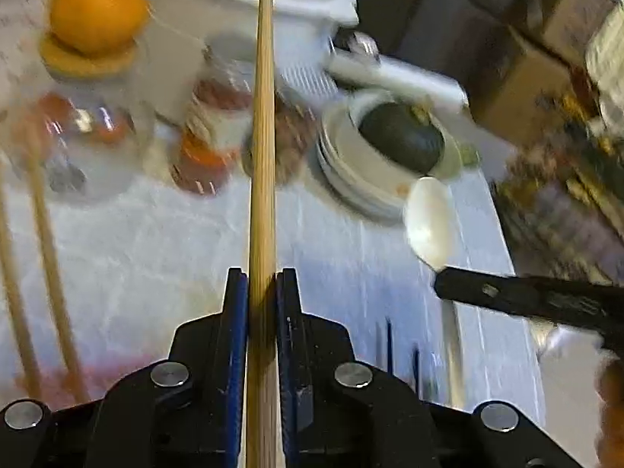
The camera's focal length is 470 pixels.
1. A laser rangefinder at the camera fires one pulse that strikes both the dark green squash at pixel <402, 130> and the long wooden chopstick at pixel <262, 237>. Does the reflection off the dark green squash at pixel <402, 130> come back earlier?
No
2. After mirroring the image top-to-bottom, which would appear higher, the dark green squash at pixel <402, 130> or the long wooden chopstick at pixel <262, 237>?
The long wooden chopstick
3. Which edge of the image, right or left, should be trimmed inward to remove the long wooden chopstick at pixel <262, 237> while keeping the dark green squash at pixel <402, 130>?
Left
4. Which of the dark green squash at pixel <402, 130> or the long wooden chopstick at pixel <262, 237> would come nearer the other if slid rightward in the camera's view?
The long wooden chopstick
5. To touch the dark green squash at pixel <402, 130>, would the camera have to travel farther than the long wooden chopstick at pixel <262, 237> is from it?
Yes
